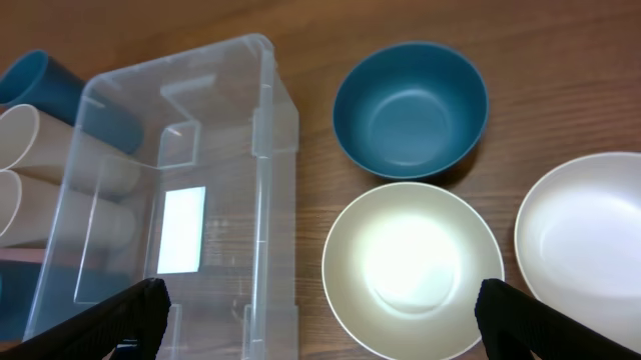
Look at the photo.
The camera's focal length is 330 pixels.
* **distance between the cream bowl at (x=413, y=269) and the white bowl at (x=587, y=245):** 0.171 meters
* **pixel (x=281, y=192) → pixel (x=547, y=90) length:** 0.338 meters
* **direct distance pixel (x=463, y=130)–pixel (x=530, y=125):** 0.078 meters
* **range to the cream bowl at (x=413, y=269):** 0.362 meters
